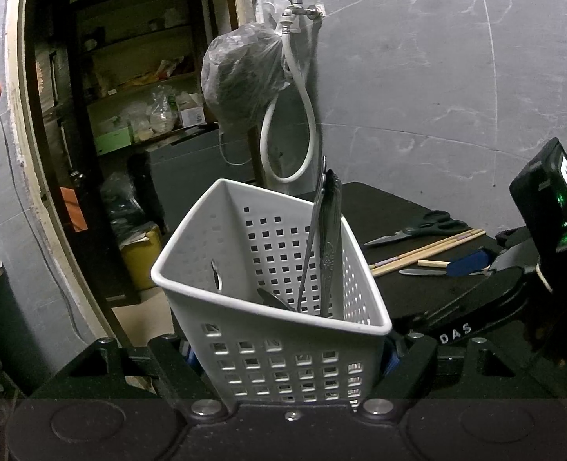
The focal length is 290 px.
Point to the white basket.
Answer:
(273, 296)

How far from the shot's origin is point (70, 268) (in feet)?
2.389

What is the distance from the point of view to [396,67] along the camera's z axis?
47.4 centimetres

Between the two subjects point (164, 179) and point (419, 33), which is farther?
point (164, 179)

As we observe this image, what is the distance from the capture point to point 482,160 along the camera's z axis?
37.6 centimetres

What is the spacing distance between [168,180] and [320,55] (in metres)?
0.766

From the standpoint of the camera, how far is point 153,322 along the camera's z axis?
140.4 centimetres

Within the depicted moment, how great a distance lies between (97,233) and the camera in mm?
1403

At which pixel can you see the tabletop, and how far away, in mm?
[372, 200], 589 mm

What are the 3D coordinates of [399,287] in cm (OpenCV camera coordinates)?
(14.0, 6.7, 33.0)

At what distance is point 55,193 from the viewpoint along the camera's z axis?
2.308 feet

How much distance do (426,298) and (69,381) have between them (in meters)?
0.333

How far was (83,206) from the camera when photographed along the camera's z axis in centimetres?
132.8

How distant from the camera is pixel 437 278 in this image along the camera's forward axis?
1.081 ft

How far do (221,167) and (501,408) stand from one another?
1.215 metres

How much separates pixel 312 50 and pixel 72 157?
1.299 metres

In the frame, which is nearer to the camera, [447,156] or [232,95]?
[447,156]

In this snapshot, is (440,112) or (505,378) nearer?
(505,378)

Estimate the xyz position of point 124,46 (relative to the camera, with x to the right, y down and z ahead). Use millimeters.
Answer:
(-1081, -1267, 1471)
